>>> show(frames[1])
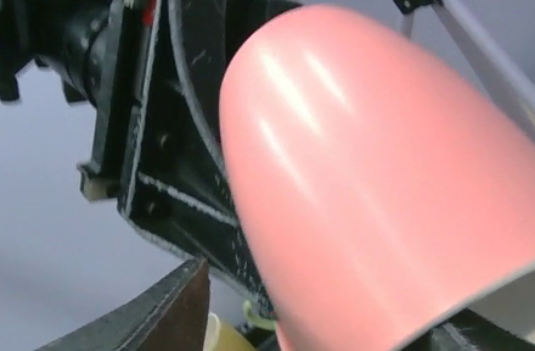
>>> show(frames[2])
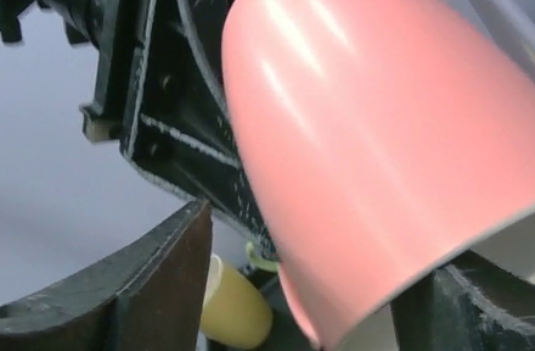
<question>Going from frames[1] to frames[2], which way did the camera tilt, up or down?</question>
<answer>down</answer>
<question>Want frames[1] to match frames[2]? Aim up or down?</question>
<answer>down</answer>
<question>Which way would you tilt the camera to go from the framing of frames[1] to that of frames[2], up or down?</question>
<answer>down</answer>
